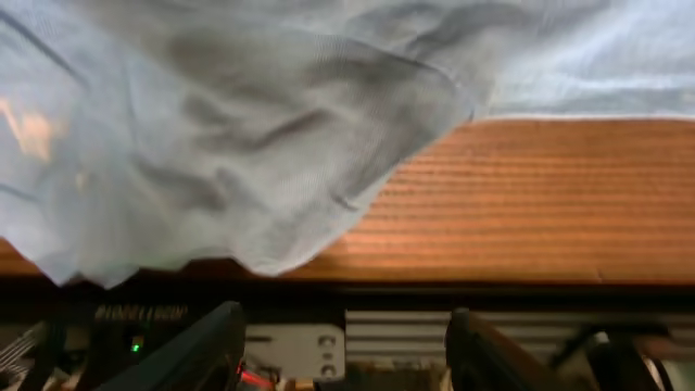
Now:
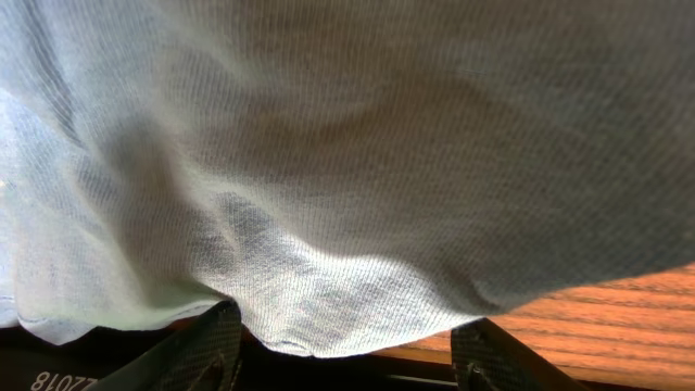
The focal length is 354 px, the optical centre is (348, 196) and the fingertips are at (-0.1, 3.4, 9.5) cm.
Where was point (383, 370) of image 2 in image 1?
[335, 286]
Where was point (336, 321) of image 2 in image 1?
[285, 239]
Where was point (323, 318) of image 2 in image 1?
[279, 240]
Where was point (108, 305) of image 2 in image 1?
[148, 252]
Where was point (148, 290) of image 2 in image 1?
[174, 238]
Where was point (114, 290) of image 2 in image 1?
[153, 240]
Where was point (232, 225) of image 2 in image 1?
[224, 185]
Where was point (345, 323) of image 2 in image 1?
[291, 239]
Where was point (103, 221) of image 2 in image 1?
[151, 194]
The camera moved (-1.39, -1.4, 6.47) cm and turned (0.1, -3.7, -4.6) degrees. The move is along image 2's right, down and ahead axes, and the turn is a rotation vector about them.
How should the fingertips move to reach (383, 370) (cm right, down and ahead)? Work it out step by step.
Same point in image 1: (335, 286)
Lens distortion: small
Without the rotation = (335, 286) rotated by (-0.1, 3.7, 4.6) degrees = (351, 286)
Parallax in y = 286 - 370 = -84 px
Pixels from centre = 286 - 196 = 90 px
Depth = (focal length * move down - pixels from centre * move ahead) / parallax = (354 * (-1.4) - 90 * 6.47) / (-84) = (-495.6 - 582.3) / (-84) = -1077.9 / (-84) = 12.8 cm
Right of the camera = (x - centre x) * depth / focal length = (383 - 348) * 12.8 / 354 = 1.3 cm
Down from the camera = (y - centre y) * depth / focal length = (370 - 196) * 12.8 / 354 = 6.3 cm
Offset = (right, down, depth) - fingertips = (1.3, 6.3, 12.8) - (-0.1, 3.4, 9.5) = (1.4, 2.9, 3.3) cm
Between the fingers? no
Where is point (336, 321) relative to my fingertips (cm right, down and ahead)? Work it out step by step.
Same point in image 1: (285, 239)
Lens distortion: small
Without the rotation = (285, 239) rotated by (-0.1, 3.7, 4.6) degrees = (305, 235)
Parallax in y = 235 - 321 = -86 px
Pixels from centre = 235 - 196 = 39 px
Depth = (focal length * move down - pixels from centre * move ahead) / parallax = (354 * (-1.4) - 39 * 6.47) / (-86) = (-495.6 - 252.33) / (-86) = -747.93 / (-86) = 8.7 cm
Right of the camera = (x - centre x) * depth / focal length = (336 - 348) * 8.7 / 354 = -0.3 cm
Down from the camera = (y - centre y) * depth / focal length = (321 - 196) * 8.7 / 354 = 3.1 cm
Offset = (right, down, depth) - fingertips = (-0.3, 3.1, 8.7) - (-0.1, 3.4, 9.5) = (-0.2, -0.3, -0.8) cm
Between the fingers? yes
